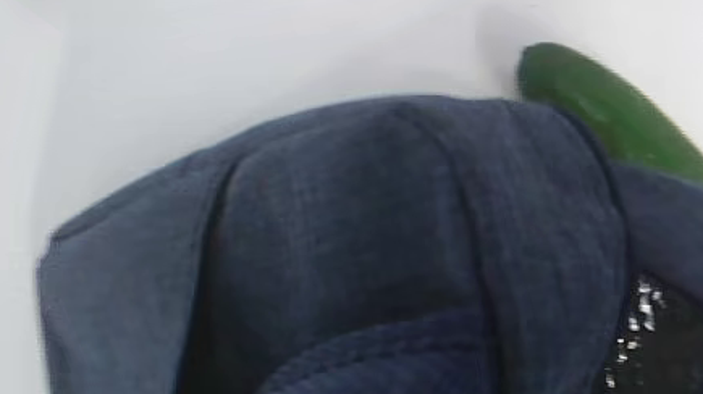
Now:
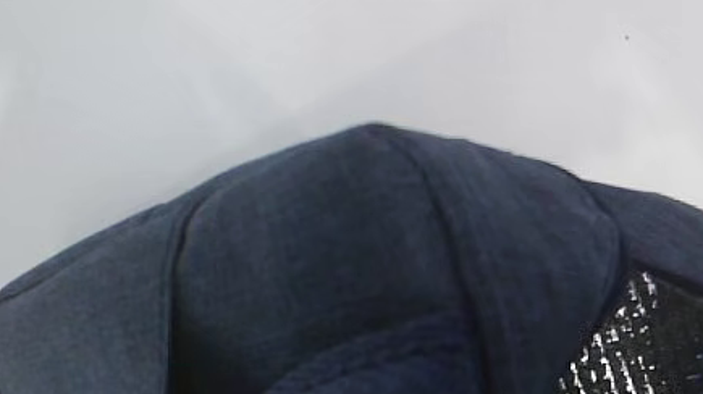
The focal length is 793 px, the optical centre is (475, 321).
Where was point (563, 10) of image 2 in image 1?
out of view
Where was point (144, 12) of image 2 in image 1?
out of view
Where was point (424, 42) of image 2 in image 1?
out of view
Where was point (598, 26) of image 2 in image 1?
out of view
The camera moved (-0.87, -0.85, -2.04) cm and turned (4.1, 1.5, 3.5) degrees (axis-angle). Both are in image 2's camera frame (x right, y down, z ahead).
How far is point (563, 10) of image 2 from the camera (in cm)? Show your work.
In image 1: out of view, so can't triangulate
Estimated depth ≈ 39.1 cm
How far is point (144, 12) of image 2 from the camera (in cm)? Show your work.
In image 1: out of view, so can't triangulate
Estimated depth ≈ 29.0 cm
